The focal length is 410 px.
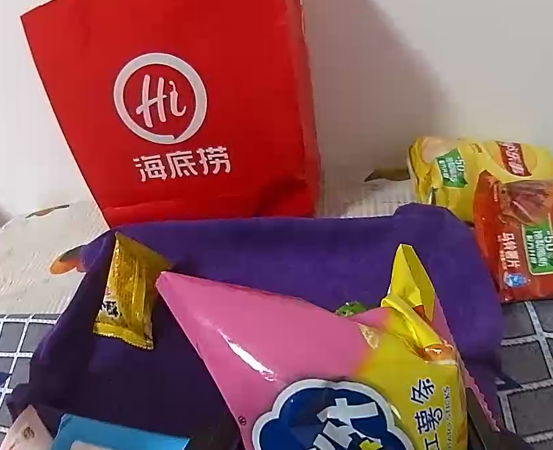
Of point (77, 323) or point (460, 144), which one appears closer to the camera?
point (77, 323)

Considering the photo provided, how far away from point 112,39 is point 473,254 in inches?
12.85

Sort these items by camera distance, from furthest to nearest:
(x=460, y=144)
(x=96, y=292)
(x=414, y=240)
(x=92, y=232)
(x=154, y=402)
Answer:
1. (x=92, y=232)
2. (x=460, y=144)
3. (x=96, y=292)
4. (x=414, y=240)
5. (x=154, y=402)

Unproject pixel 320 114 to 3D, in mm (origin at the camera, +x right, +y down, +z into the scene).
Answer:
(45, -124, 448)

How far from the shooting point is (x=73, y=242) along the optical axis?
471 millimetres

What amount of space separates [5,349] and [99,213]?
0.21m

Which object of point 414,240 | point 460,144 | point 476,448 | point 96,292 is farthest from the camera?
point 460,144

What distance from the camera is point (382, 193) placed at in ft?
1.41

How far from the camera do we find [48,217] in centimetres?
53.0

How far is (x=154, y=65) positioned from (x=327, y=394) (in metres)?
0.30

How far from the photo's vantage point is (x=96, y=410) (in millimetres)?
275

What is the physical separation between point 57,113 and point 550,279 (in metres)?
0.45

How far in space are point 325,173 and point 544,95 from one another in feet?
0.92

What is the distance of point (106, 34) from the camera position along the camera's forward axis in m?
0.28

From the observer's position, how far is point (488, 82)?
397 millimetres

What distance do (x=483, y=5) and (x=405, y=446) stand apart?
0.43 metres

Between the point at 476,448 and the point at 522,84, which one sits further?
the point at 522,84

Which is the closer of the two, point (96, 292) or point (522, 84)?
point (96, 292)

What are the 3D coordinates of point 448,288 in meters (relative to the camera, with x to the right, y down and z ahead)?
(0.124, 0.044, 0.278)

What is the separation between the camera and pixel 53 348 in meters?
0.29

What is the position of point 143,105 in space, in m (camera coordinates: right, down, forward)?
(-0.113, -0.101, 0.325)

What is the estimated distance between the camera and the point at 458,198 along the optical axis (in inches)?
13.49

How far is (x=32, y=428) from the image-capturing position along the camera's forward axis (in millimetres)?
233
